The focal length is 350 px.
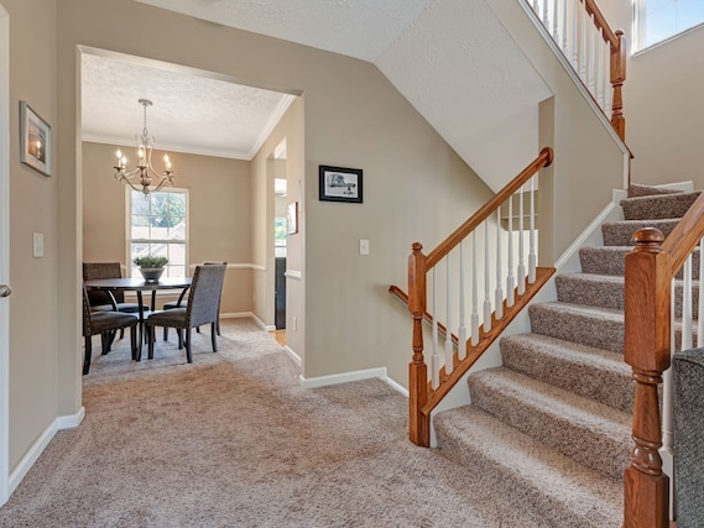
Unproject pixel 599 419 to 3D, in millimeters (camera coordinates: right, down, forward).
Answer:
(1014, 639, 1459)

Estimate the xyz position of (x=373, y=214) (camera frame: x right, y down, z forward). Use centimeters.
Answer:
(18, -42, 302)

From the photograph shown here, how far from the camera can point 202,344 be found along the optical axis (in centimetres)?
400

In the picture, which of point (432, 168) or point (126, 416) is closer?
point (126, 416)

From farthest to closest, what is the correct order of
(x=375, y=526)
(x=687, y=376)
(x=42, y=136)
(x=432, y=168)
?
(x=432, y=168) → (x=42, y=136) → (x=375, y=526) → (x=687, y=376)

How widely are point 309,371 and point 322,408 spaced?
421mm

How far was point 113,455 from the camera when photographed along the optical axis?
6.03 ft

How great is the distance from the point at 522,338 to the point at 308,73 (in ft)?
8.03

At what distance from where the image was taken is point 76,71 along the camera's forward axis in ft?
7.09

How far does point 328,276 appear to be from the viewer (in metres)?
2.85

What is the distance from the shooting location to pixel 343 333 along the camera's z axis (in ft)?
9.55

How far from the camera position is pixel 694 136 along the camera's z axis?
304cm

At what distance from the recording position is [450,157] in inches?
131

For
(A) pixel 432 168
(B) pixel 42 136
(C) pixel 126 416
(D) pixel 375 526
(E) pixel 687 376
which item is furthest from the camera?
(A) pixel 432 168

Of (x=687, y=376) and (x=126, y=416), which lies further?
(x=126, y=416)

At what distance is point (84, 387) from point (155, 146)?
3.66m

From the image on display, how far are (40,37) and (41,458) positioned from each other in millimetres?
2199

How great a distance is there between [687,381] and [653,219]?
201 cm

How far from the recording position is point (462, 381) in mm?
1979

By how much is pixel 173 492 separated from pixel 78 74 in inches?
96.2

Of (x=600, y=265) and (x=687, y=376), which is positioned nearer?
(x=687, y=376)

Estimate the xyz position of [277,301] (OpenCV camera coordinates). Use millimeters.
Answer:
(-1009, 503, 4807)

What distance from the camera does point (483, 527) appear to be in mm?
1342
